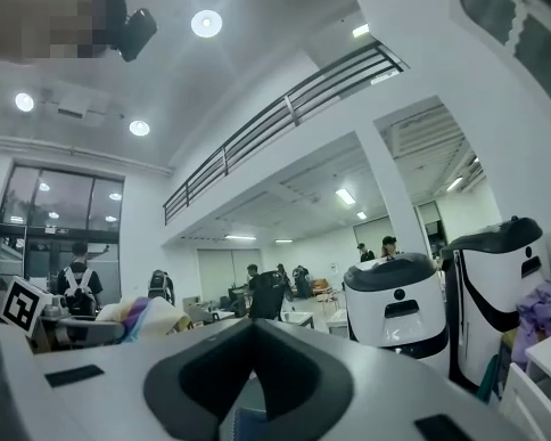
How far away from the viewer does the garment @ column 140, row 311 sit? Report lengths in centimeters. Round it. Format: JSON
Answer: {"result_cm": 21}
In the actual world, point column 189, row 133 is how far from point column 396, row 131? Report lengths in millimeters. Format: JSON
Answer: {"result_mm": 5039}
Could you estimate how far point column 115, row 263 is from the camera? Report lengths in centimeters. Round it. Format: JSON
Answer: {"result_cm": 372}
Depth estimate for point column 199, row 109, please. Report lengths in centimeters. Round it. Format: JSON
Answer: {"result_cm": 392}
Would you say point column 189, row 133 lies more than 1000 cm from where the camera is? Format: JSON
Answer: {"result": false}
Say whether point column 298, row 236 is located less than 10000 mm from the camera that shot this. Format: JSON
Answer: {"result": true}
